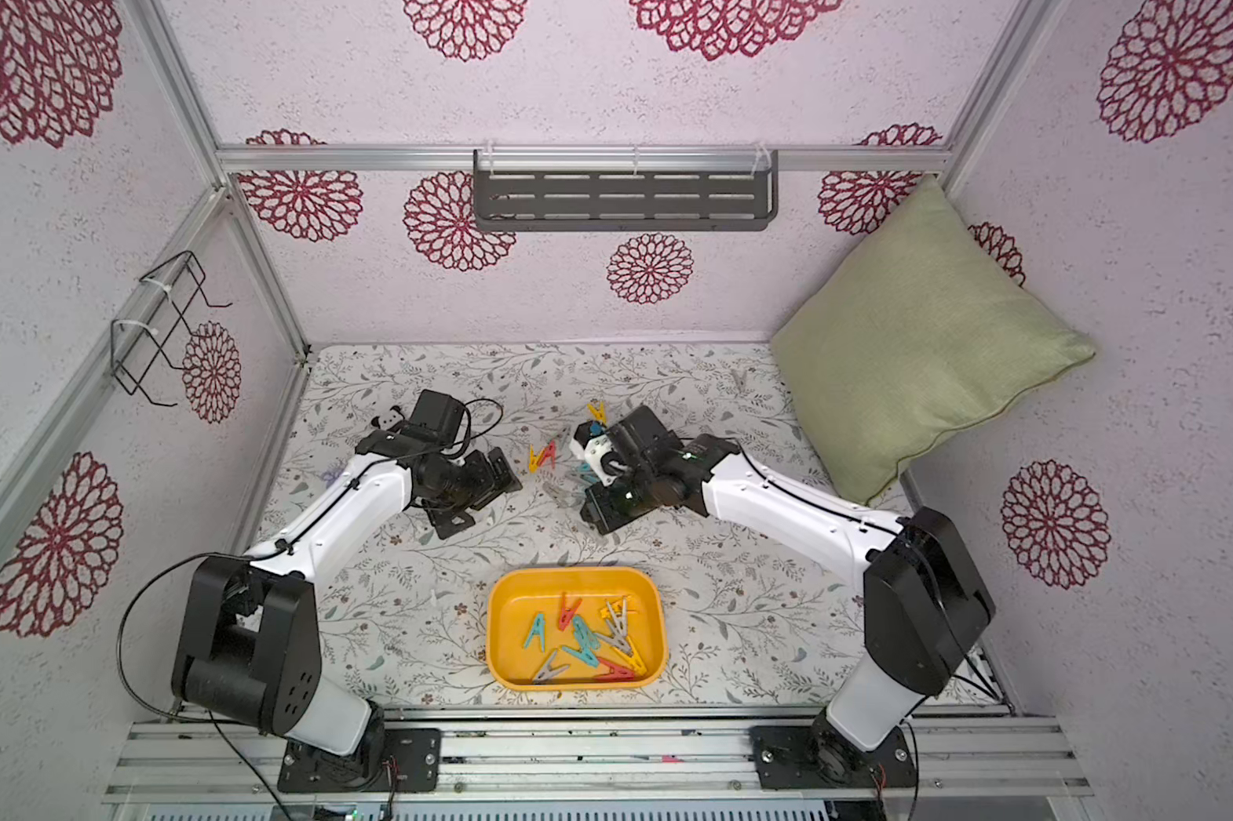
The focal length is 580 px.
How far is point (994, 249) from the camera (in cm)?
89.8
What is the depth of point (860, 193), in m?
1.033
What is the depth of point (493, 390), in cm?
116.9
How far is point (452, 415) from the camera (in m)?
0.728
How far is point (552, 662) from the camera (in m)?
0.829
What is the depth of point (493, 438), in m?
1.089
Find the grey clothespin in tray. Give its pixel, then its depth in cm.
(544, 673), 81.6 cm
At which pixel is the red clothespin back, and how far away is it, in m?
(569, 611), 0.873 m
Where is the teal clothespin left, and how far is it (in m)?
(538, 626), 0.854 m
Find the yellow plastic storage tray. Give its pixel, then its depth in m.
(549, 629), 0.861 m
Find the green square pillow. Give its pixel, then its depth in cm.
(920, 333), 87.3 cm
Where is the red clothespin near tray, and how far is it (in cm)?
(614, 673), 81.8 cm
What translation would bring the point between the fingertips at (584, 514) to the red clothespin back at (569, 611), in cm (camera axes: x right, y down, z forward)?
-2.2, 14.8, 1.0
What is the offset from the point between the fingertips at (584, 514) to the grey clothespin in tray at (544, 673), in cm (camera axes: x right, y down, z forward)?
-5.9, 21.5, -4.7
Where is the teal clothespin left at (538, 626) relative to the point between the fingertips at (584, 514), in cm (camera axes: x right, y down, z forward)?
-6.7, 16.4, -0.9
